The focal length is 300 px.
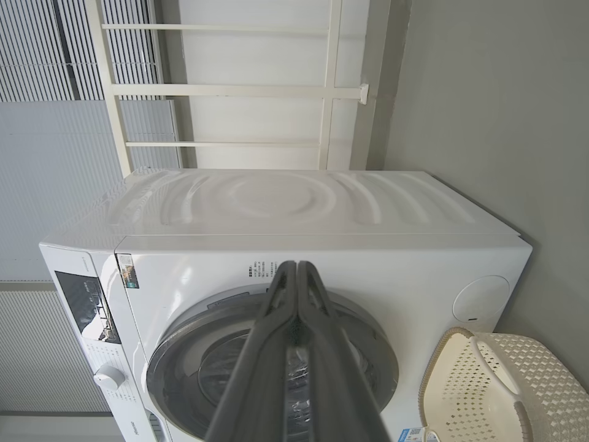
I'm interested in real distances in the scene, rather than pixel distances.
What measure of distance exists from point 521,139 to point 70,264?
77.7 centimetres

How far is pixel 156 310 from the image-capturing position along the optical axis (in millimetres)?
496

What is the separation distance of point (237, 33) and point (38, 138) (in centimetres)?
95.2

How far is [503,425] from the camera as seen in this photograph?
0.567m

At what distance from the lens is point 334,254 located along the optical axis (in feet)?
1.529

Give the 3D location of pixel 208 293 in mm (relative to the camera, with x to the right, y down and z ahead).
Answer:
(-140, 118, 489)

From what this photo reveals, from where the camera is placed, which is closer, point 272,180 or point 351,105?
point 272,180

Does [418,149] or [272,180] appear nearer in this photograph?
[272,180]

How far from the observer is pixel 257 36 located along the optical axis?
1.070 metres

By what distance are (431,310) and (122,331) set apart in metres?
0.544

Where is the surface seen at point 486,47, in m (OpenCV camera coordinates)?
(0.394, -0.357, 0.613)

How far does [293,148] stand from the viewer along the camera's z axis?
4.150 feet

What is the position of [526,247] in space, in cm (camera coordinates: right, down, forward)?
(37.8, 4.2, 49.2)

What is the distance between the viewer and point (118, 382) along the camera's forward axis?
1.765ft

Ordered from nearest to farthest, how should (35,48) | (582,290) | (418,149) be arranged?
(582,290) < (418,149) < (35,48)

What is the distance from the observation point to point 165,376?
1.651 ft

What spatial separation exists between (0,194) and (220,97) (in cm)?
113.0

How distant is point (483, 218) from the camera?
1.846 ft

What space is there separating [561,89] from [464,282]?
333mm

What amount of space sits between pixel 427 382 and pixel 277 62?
3.605ft

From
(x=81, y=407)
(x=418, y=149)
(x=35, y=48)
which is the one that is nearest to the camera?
(x=418, y=149)

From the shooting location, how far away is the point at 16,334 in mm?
1658

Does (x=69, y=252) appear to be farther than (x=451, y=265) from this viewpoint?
No
